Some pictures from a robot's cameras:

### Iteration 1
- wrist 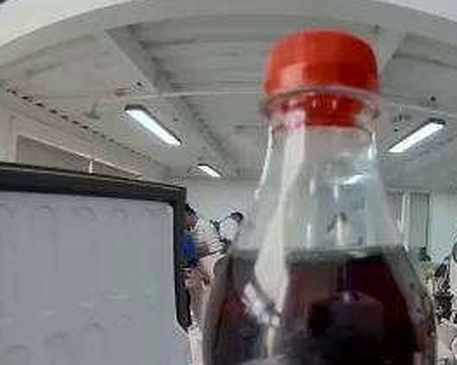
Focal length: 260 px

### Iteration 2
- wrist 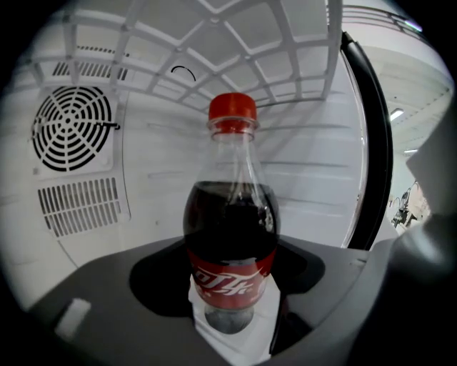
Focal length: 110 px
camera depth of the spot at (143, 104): 0.3 ft.
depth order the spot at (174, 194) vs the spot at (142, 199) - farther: The spot at (174, 194).
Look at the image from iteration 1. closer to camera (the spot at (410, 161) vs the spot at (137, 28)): The spot at (137, 28).
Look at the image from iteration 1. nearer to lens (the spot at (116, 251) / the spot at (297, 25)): The spot at (116, 251).
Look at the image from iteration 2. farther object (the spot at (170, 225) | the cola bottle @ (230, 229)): The spot at (170, 225).
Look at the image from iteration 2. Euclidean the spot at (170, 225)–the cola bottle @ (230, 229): 0.3 ft.
